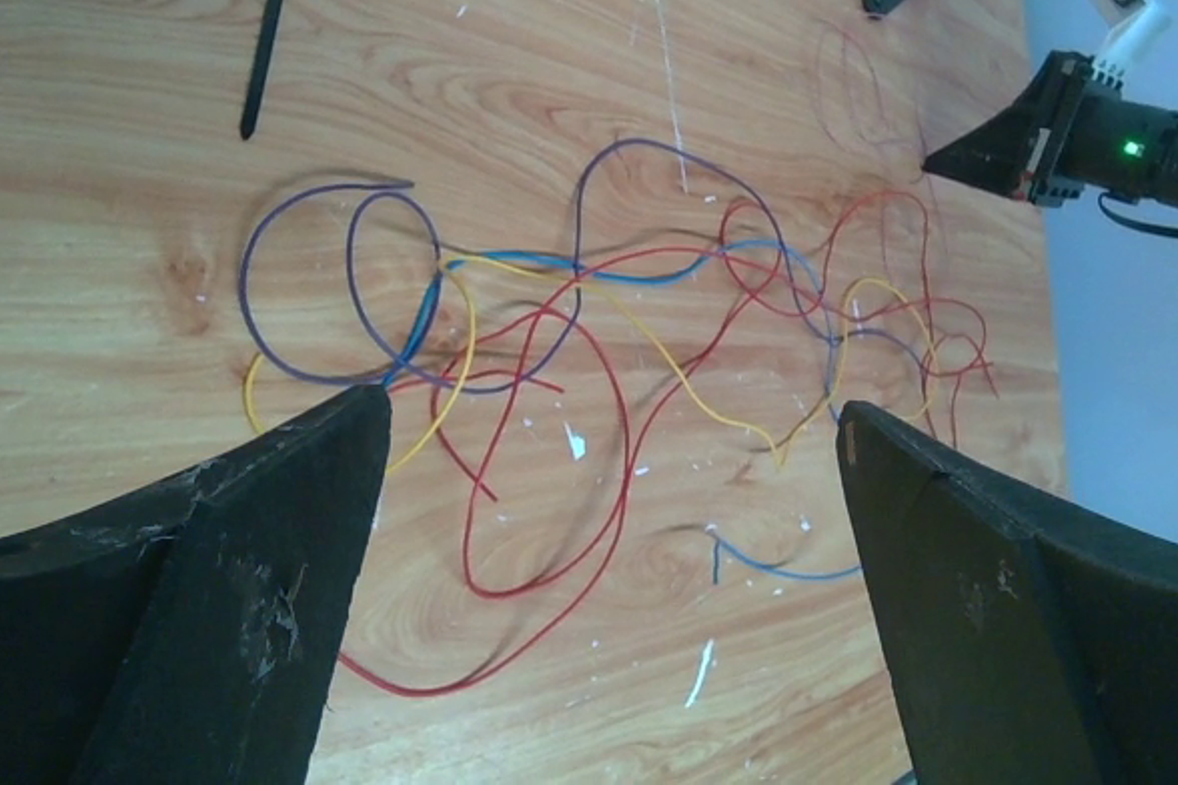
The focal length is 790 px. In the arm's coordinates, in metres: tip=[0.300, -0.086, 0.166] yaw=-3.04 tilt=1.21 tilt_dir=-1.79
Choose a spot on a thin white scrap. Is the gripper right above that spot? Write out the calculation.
Thin white scrap: at (706, 659)
Spot straight below the gripper: (313, 434)
Error right in the image ~ 0.209 m
Error up in the image ~ -0.097 m
Image right, in the arm's axes = (cos(yaw), sin(yaw)) = (cos(-3.04), sin(-3.04)) = (-0.995, -0.101)
Image up, in the arm's axes = (-sin(yaw), cos(yaw)) = (0.101, -0.995)
Move = error right * image right + error up * image up = 0.209 * (-0.995, -0.101) + (-0.097) * (0.101, -0.995) = (-0.218, 0.075) m
New position = tip + move = (0.300, -0.086) + (-0.218, 0.075) = (0.082, -0.011) m
Length of the move = sqrt((-0.218)**2 + 0.075**2) = 0.231 m
Lined up (within 0.02 m)? 0.231 >= 0.02, so no
